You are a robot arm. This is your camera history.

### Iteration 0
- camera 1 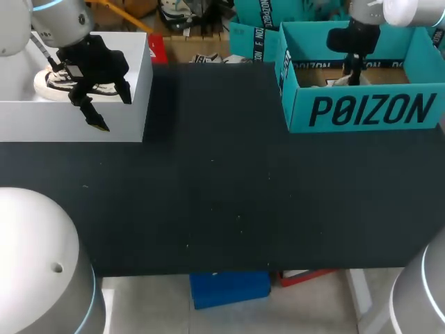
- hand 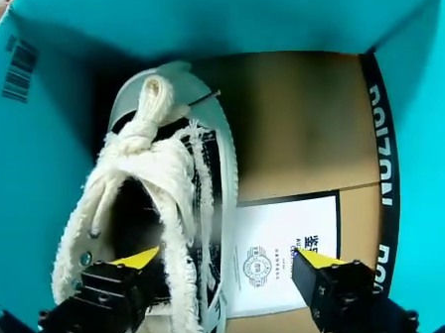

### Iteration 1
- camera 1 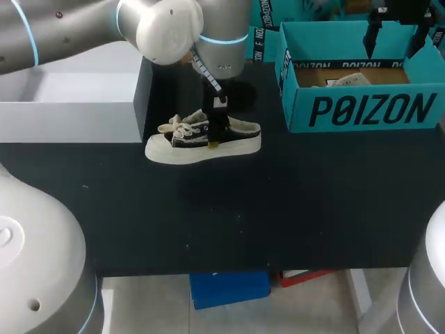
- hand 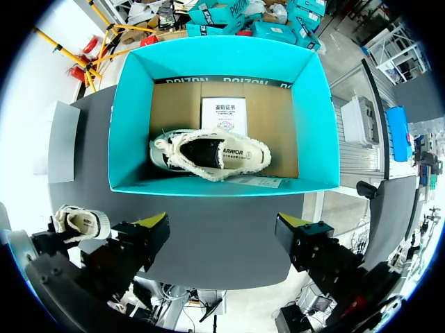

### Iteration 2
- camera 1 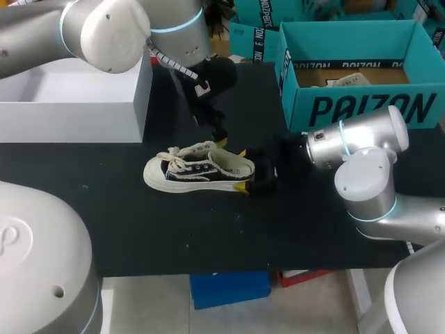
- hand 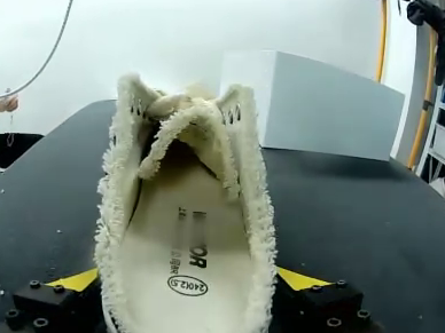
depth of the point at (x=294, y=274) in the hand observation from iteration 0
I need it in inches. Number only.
4.0

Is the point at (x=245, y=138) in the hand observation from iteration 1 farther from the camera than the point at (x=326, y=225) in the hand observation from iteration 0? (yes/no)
Yes

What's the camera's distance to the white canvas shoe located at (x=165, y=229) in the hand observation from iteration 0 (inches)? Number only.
3.3

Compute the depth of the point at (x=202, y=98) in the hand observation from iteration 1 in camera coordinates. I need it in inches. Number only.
13.5

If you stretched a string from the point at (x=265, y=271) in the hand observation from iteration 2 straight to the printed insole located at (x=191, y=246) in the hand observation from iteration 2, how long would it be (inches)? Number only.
1.7

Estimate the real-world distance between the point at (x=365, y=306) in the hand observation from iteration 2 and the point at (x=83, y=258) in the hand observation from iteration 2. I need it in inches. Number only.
7.2

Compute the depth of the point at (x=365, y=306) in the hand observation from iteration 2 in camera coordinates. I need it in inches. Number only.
4.5

